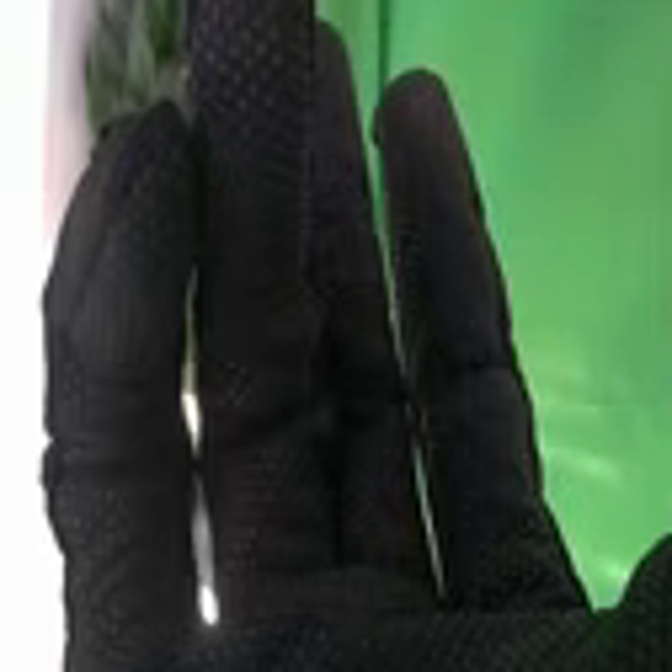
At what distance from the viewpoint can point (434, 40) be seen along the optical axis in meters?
1.199

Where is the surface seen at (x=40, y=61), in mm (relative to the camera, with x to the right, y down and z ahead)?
(-1312, -687, 2649)

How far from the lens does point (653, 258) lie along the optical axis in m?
1.070

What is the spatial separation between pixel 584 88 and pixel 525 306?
9.90 inches

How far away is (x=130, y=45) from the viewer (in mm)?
2846

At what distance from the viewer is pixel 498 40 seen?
113.6cm

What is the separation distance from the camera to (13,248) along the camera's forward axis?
2.739 m

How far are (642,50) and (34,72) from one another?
2.504m

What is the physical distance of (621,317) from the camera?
3.596 ft

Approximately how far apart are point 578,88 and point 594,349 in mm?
275

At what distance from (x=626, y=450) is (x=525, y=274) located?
258mm

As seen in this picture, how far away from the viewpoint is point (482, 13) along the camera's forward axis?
114.8 cm

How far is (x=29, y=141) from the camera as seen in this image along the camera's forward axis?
2.690 metres

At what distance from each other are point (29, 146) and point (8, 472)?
865mm

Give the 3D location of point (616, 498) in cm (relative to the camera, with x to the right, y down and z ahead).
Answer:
(52.3, 17.0, 112.3)

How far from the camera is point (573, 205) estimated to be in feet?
3.632

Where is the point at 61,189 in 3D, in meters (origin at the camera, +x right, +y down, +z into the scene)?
(-1.298, -0.393, 2.847)

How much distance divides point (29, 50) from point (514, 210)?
7.657 feet
